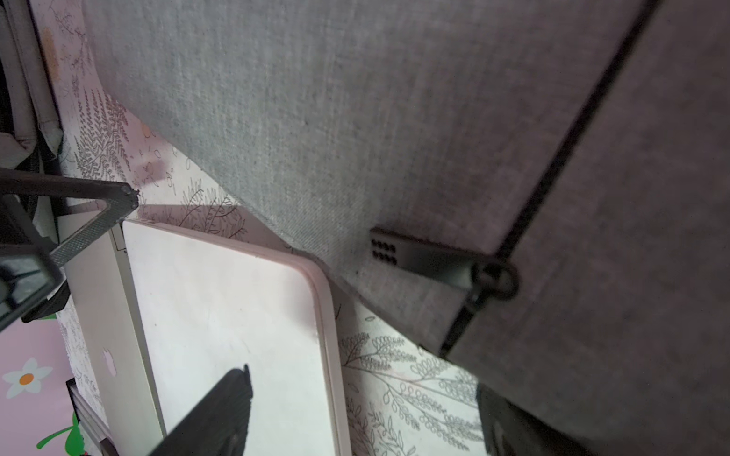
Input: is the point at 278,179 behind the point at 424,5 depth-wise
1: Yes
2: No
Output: 1: Yes
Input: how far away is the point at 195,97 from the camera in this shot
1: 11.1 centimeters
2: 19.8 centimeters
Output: 1: 11.1 centimeters
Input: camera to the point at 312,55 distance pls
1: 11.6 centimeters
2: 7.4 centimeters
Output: 2: 7.4 centimeters
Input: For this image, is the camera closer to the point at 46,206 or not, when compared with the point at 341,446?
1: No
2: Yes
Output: 1: No
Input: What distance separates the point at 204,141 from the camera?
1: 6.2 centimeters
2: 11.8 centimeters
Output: 2: 11.8 centimeters
